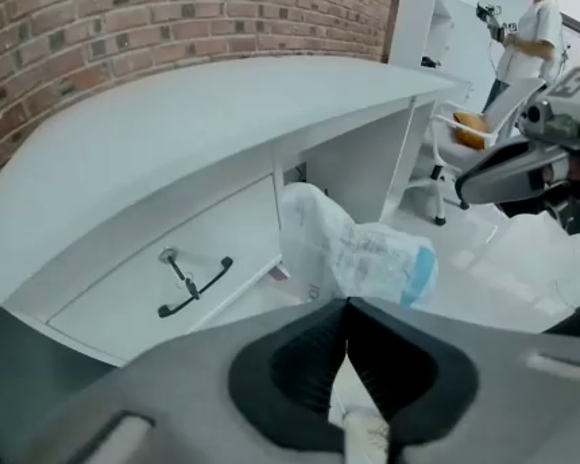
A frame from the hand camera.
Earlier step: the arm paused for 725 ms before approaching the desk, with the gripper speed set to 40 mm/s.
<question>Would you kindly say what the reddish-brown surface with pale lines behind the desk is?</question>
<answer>It is a brick wall.</answer>
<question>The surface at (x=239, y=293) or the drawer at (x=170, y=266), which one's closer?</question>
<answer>the drawer at (x=170, y=266)</answer>
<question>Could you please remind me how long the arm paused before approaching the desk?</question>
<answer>725 ms.</answer>
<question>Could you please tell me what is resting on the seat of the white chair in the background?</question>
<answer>An orange cushion.</answer>
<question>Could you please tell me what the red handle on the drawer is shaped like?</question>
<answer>The handle is black, not red.</answer>
